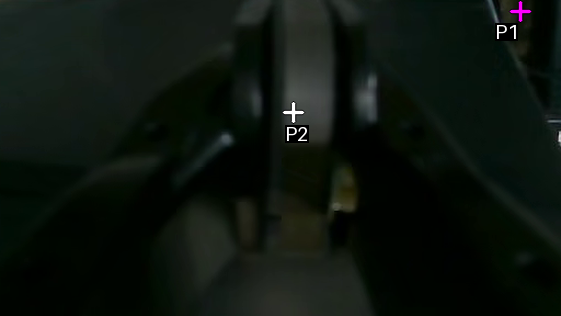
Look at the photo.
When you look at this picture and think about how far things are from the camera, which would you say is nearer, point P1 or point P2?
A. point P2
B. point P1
A.
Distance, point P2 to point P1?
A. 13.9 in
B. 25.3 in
B.
